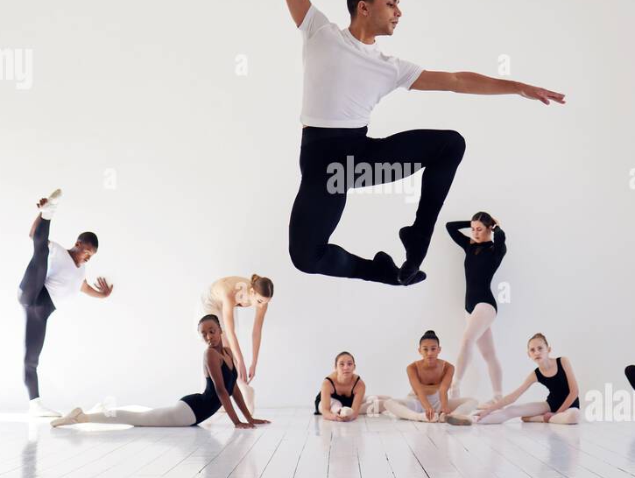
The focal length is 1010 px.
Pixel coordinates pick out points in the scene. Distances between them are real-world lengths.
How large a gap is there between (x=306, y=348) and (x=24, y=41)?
332cm

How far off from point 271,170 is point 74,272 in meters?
1.70

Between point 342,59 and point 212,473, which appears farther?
point 212,473

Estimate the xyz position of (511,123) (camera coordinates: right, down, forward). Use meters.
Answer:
(1.55, -0.92, 8.04)

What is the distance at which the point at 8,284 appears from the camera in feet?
26.1

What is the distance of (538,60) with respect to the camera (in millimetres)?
8091

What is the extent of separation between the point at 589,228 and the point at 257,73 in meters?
2.91

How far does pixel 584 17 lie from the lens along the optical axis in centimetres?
813

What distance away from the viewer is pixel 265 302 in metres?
7.39

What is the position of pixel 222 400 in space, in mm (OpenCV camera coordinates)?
(-569, 967, 6138)

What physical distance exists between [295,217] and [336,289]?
4771mm

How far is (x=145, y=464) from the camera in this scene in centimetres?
462

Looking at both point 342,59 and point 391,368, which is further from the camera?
point 391,368

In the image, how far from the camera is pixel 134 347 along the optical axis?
784cm

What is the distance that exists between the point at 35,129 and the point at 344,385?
126 inches

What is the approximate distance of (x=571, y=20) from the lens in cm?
812

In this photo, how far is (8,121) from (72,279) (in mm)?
1603

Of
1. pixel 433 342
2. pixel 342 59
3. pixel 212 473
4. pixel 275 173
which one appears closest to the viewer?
pixel 342 59

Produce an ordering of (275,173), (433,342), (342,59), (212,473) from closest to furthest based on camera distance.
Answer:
(342,59), (212,473), (433,342), (275,173)

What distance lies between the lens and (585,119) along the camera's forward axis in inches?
317

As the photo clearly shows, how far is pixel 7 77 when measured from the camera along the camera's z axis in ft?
26.8

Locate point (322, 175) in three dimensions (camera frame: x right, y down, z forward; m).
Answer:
(0.02, -0.20, 3.13)
